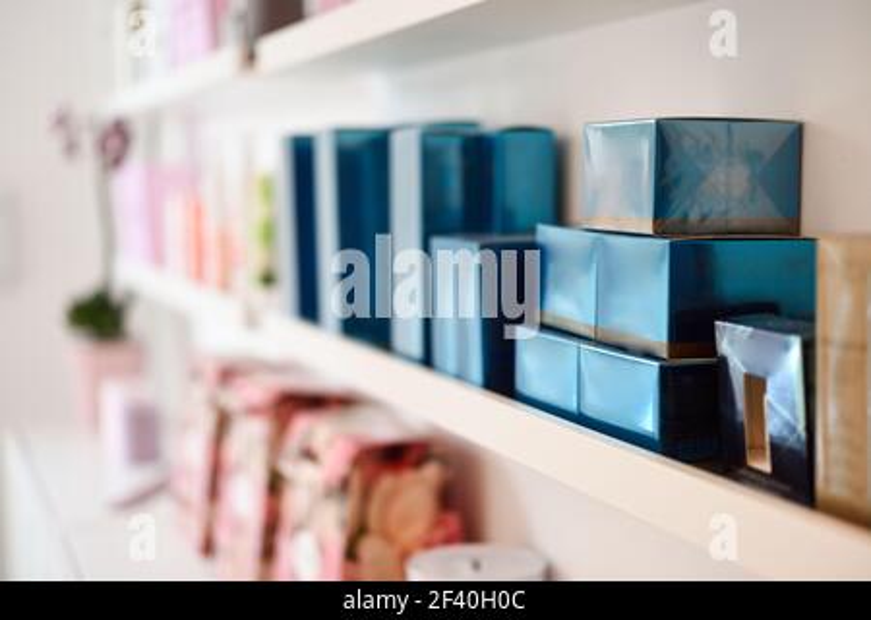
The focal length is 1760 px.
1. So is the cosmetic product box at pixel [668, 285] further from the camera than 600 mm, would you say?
Yes.
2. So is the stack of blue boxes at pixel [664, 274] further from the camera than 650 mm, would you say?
Yes.
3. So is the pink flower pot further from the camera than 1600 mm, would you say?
Yes.
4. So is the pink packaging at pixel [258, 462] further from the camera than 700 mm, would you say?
Yes.
